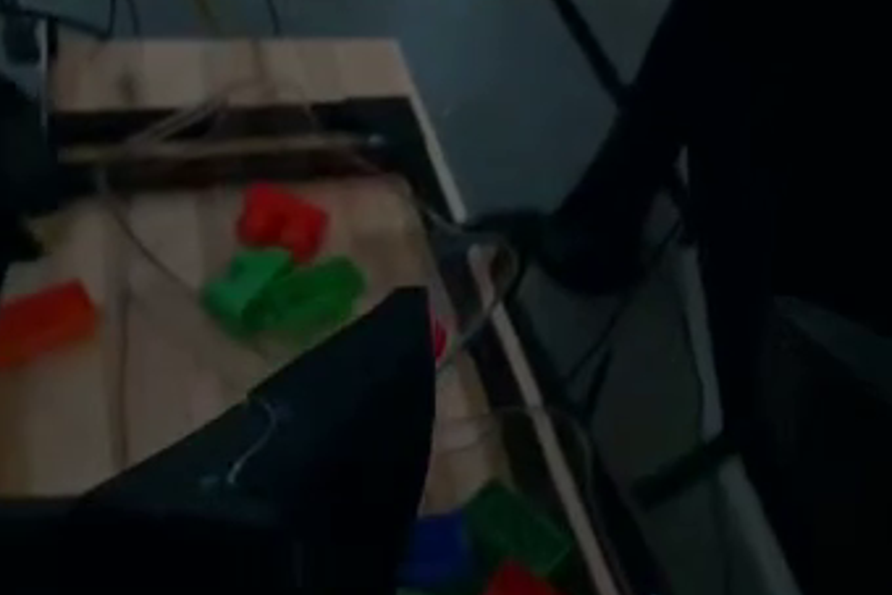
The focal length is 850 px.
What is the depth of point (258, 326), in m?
0.595
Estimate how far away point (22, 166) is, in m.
0.428
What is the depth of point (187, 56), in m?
0.764
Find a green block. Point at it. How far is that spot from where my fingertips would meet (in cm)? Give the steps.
Where the fingertips would meet: at (609, 324), depth ≈ 10.9 cm
Green block: at (515, 533), depth ≈ 51.1 cm
Forward = object depth − fingertip depth = 51.1 − 10.9 = 40.2 cm
Right of the fingertips ≈ -1.8 cm
Down from the fingertips ≈ 19.5 cm
Straight-line distance = √(forward² + right² + down²) = √(40.2² + (-1.8)² + 19.5²) = 44.7 cm
